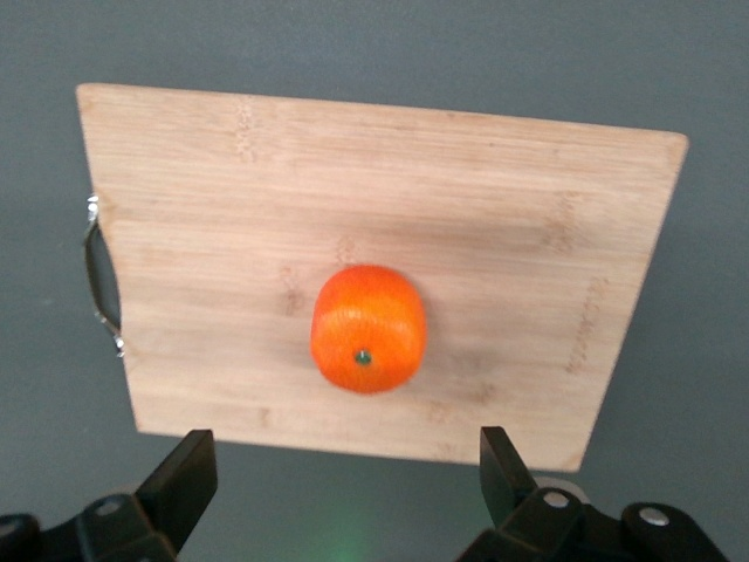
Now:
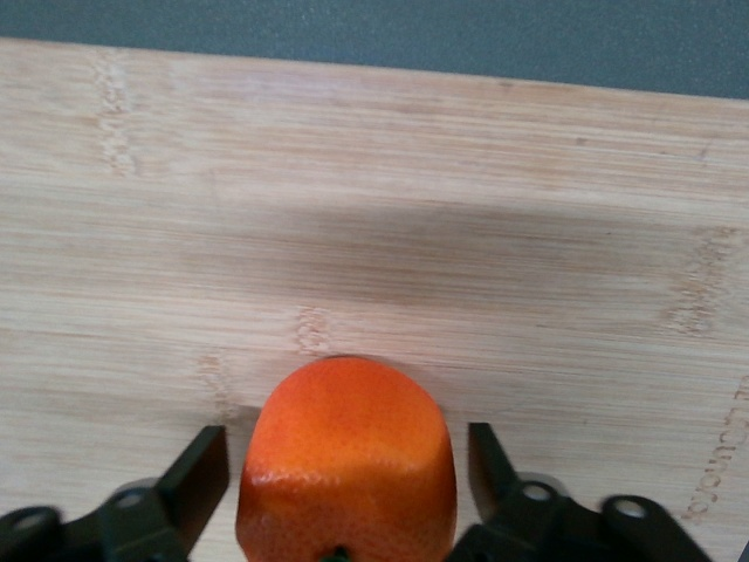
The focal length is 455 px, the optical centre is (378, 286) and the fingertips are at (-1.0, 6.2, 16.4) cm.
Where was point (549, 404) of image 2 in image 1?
[483, 296]
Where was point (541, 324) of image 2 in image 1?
[475, 247]
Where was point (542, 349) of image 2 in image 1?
[476, 261]
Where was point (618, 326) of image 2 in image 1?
[519, 248]
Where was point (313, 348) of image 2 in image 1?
[346, 261]
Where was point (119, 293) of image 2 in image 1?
[238, 229]
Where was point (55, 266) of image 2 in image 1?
[203, 213]
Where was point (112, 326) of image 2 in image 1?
[231, 248]
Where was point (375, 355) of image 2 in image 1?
[382, 264]
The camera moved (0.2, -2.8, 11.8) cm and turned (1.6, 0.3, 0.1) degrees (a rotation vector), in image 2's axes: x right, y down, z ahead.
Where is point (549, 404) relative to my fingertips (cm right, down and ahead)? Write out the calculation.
Same point in image 1: (483, 296)
Lens distortion: small
Corrected for the turn = (483, 296) rotated by (-1.6, -0.3, -0.1) degrees = (481, 309)
Parallax in y = 309 - 404 = -95 px
Pixels from centre = 309 - 286 = 23 px
Depth = (focal length × move down - pixels from centre × move ahead) / parallax = (455 × (-2.8) - 23 × 11.8) / (-95) = (-1274 - 271.4) / (-95) = -1545.4 / (-95) = 16.3 cm
Right of the camera = (x - centre x) × depth / focal length = (549 - 378) × 16.3 / 455 = 6.1 cm
Down from the camera = (y - centre y) × depth / focal length = (404 - 286) × 16.3 / 455 = 4.2 cm
Offset = (right, down, depth) - fingertips = (6.1, 4.2, 16.3) - (-1.0, 6.2, 16.4) = (7.1, -2.0, -0.1) cm
Between the fingers? no
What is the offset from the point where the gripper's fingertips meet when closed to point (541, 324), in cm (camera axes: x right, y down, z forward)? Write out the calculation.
Same point in image 1: (475, 247)
Lens distortion: small
Corrected for the turn = (475, 247) rotated by (-1.6, -0.3, -0.1) degrees = (472, 260)
Parallax in x = 472 - 541 = -69 px
Pixels from centre = 472 - 378 = 94 px
Depth = (focal length × move right - pixels from centre × move ahead) / parallax = (455 × 0.2 - 94 × 11.8) / (-69) = (91 - 1109.2) / (-69) = -1018.2 / (-69) = 14.8 cm
Right of the camera = (x - centre x) × depth / focal length = (541 - 378) × 14.8 / 455 = 5.3 cm
Down from the camera = (y - centre y) × depth / focal length = (324 - 286) × 14.8 / 455 = 1.2 cm
Offset = (right, down, depth) - fingertips = (5.3, 1.2, 14.8) - (-1.0, 6.2, 16.4) = (6.3, -5.0, -1.6) cm
Between the fingers? no
